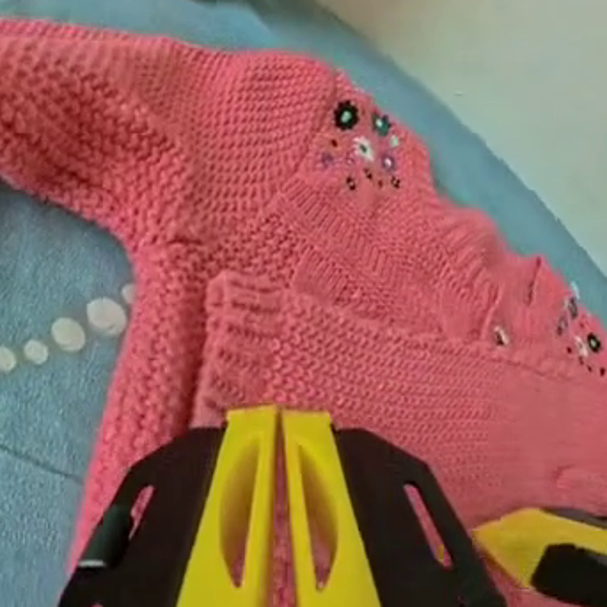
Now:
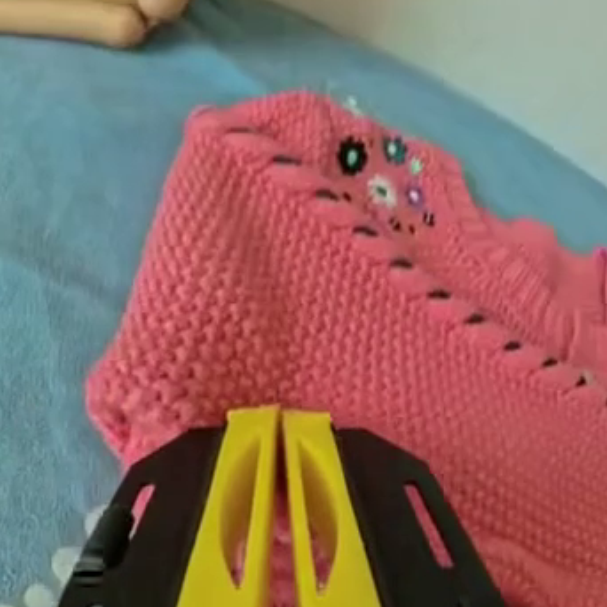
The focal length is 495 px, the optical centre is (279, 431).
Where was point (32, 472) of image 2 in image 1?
[54, 259]
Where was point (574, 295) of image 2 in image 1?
[504, 278]
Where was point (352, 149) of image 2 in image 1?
[347, 111]
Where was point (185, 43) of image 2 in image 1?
[231, 1]
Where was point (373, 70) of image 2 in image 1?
[375, 65]
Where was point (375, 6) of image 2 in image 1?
[390, 14]
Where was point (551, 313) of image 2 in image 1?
[481, 278]
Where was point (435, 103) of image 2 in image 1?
[421, 105]
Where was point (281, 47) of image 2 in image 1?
[305, 26]
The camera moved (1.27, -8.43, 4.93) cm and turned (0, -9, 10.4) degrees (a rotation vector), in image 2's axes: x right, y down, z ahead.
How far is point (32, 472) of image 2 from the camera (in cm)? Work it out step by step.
Match in image 1: (54, 259)
Lens distortion: too large to triangulate
Depth by eye ≈ 19.1 cm
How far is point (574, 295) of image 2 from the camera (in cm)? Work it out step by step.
Match in image 1: (504, 278)
Lens distortion: too large to triangulate
Depth by eye ≈ 37.4 cm
